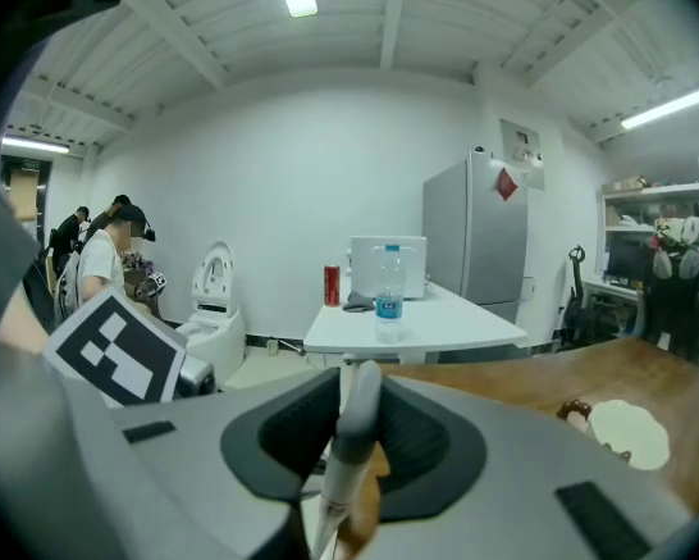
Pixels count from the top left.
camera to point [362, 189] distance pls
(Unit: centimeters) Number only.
143.1

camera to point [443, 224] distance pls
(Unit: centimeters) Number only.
112.3

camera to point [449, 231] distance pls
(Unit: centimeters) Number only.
106.0

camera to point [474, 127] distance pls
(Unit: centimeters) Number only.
125.2

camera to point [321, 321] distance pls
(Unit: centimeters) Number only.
56.6

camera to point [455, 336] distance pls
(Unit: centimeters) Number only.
44.8

